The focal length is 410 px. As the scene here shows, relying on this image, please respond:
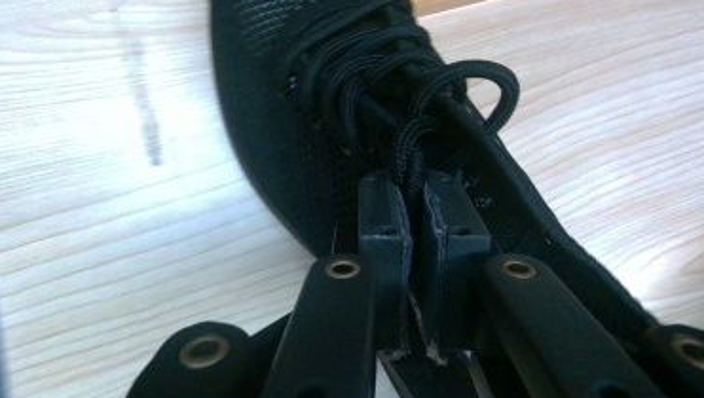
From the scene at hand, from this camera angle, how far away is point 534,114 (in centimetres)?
22.5

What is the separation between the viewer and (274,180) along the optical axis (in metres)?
0.183

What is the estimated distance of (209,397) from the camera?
5.3 cm

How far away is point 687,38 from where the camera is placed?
0.241 meters

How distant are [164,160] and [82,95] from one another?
2.19 inches

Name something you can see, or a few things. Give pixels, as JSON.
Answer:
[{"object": "black shoe", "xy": [279, 57]}]

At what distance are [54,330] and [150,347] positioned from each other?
43 mm

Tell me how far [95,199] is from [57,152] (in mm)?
32

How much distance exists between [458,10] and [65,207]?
0.233 metres

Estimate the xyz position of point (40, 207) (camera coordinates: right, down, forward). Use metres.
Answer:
(-0.148, 0.004, 0.201)

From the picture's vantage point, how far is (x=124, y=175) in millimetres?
206

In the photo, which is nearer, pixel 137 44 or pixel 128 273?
pixel 128 273

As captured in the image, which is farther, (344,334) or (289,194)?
(289,194)

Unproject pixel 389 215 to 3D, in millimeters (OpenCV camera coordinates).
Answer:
(8, 3, 89)

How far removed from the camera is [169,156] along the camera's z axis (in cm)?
20.9

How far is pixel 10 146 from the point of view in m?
0.207

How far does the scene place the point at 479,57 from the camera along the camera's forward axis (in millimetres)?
232
